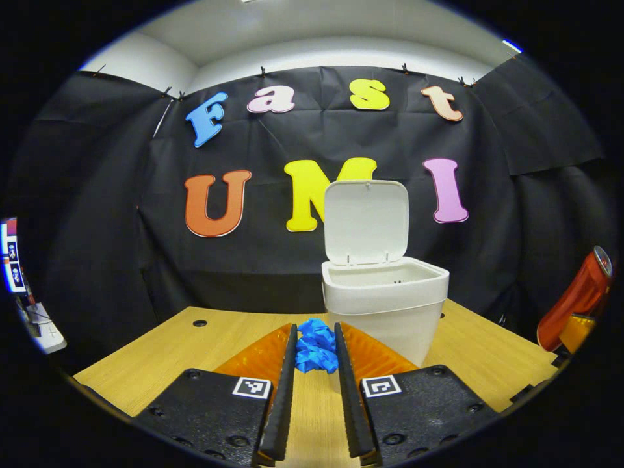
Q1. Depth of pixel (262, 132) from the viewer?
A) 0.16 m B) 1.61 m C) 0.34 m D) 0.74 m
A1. D)

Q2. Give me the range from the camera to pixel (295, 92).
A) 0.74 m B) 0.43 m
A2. A)

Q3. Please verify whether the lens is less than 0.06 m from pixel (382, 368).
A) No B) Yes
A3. A)

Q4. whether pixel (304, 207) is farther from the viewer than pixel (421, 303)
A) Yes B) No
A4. A)

